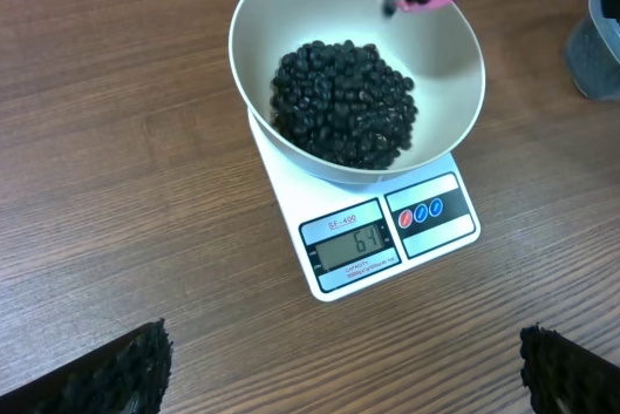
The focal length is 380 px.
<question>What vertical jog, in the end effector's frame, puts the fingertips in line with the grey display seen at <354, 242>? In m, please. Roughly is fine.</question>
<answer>0.08 m down.</answer>
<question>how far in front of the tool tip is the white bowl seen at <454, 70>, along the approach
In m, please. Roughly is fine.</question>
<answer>About 0.23 m.</answer>
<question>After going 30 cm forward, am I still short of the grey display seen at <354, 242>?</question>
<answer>No.</answer>
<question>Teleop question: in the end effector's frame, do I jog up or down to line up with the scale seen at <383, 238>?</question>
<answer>Down.</answer>
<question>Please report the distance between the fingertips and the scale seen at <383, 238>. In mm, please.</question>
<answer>About 206 mm.</answer>
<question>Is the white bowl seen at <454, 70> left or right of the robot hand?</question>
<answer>Right.</answer>
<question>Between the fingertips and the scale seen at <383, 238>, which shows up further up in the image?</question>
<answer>The scale seen at <383, 238>.</answer>
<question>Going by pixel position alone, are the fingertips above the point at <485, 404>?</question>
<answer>Yes.</answer>
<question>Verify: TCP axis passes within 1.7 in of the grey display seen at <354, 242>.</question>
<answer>No.</answer>
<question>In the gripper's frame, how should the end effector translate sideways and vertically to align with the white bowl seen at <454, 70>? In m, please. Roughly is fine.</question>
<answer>0.07 m right; 0.04 m up.</answer>
